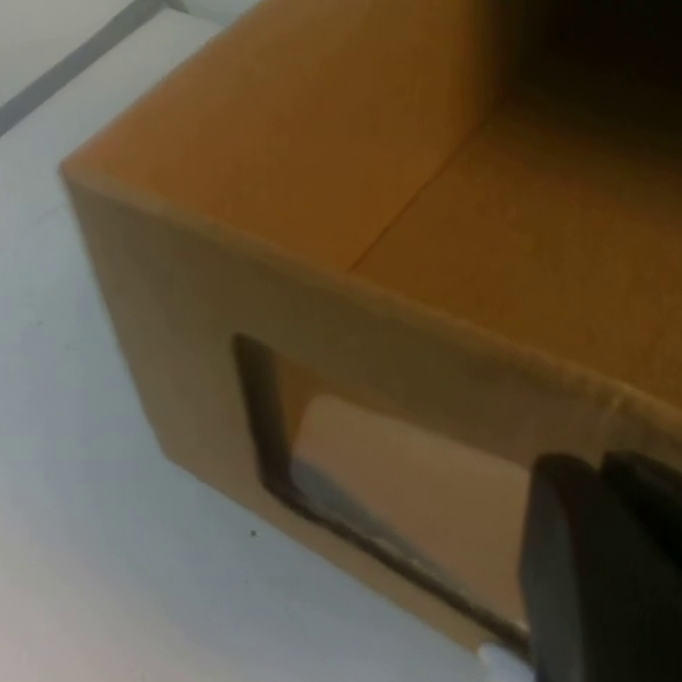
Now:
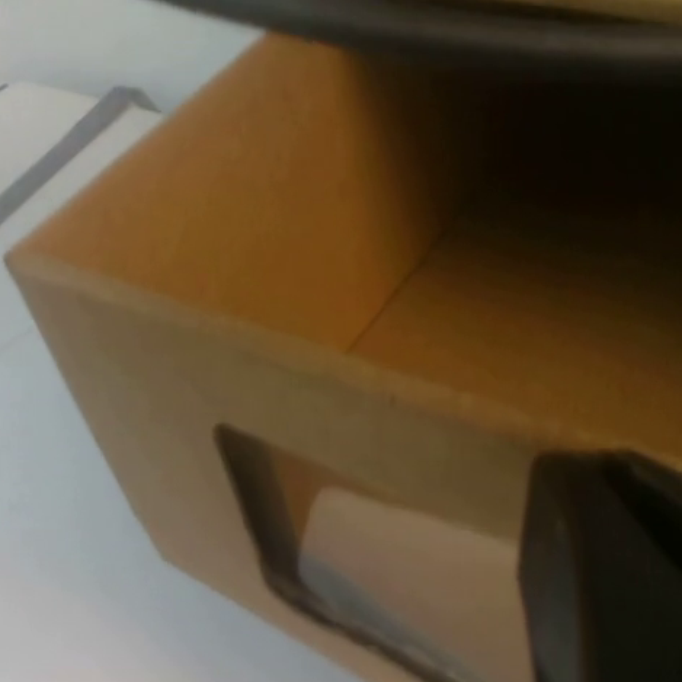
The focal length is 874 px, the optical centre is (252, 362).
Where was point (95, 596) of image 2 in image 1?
[151, 422]
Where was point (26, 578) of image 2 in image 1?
[87, 403]
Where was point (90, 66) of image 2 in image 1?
out of view
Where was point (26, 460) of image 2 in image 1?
[80, 308]
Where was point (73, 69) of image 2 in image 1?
out of view
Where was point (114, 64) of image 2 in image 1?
out of view
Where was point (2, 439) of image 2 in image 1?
[56, 290]
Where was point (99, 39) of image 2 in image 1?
out of view
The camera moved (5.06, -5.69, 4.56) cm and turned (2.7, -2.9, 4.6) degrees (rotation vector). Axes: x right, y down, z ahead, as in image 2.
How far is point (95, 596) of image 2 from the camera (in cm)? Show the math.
In image 1: (151, 422)
Lens distortion: small
Without the rotation = (151, 422) rotated by (-2.7, 2.9, -4.6) degrees = (202, 469)
Shift in y = 469 - 596 = -127 px
Pixels from centre = 469 - 362 = 107 px
Depth = (focal length * move down - pixels from centre * move ahead) / shift = (874 * (-5.69) - 107 * 4.56) / (-127) = (-4973.06 - 487.92) / (-127) = -5460.98 / (-127) = 43.0 cm
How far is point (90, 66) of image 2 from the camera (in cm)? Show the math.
In image 1: out of view, so can't triangulate
Depth ~ 87.7 cm
